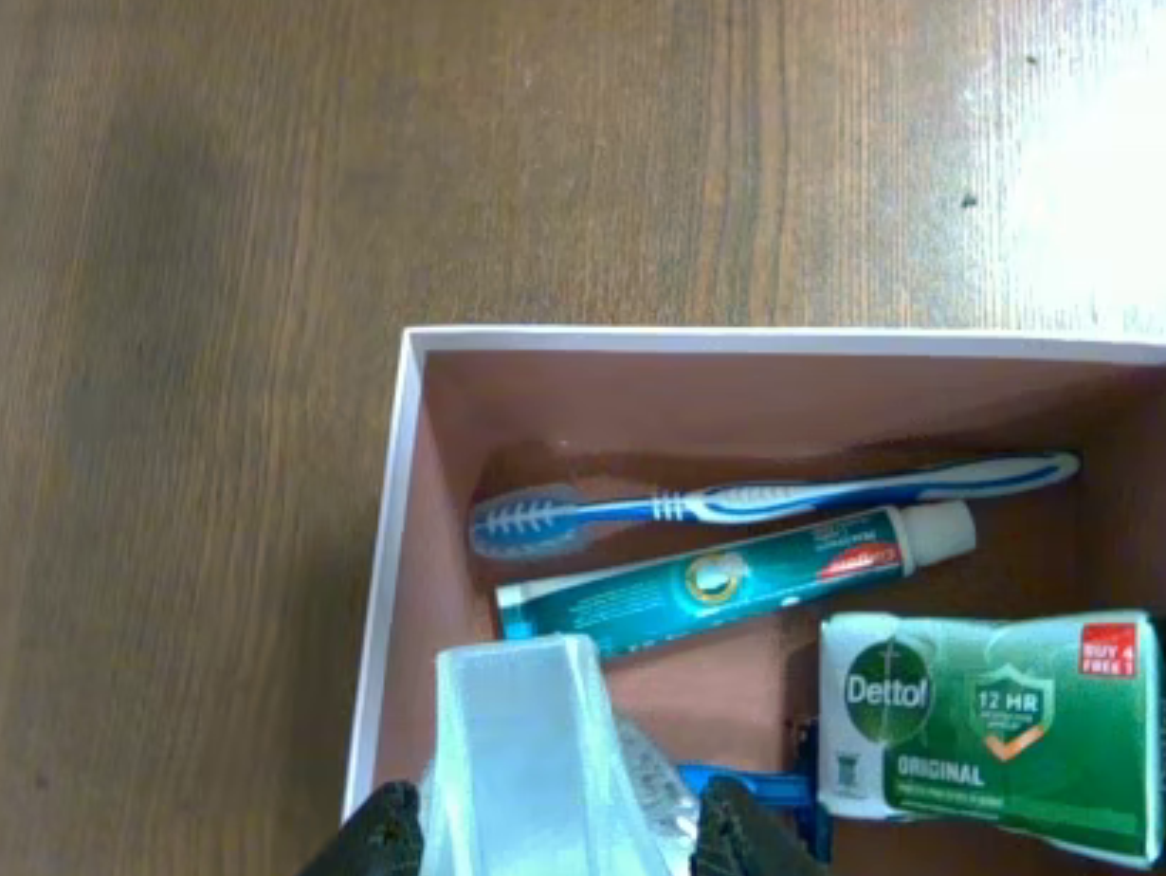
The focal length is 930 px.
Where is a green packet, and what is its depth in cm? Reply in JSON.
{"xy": [993, 720], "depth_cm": 22.8}
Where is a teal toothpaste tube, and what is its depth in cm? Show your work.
Position in the image: (638, 607)
Edges: (505, 632), (973, 536)
Span in pixels = √((973 - 505)² + (632 - 536)²) = 478 px
Physical span ≈ 14.8 cm
Distance from the camera = focal length · physical span / span in pixels = 930 · 14.8 / 478 = 28.8 cm
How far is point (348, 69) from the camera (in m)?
0.371
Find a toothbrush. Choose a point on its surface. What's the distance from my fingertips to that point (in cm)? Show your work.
Where the fingertips would meet: at (561, 824), depth ≈ 9.5 cm
Toothbrush: at (530, 524), depth ≈ 29.9 cm
Forward = object depth - fingertip depth = 29.9 - 9.5 = 20.4 cm
Right of the fingertips ≈ -1.2 cm
Down from the fingertips ≈ -2.5 cm
Total distance = √(forward² + right² + down²) = √(20.4² + (-1.2)² + (-2.5)²) = 20.6 cm
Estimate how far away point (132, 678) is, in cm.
33.1
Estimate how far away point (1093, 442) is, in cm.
27.2
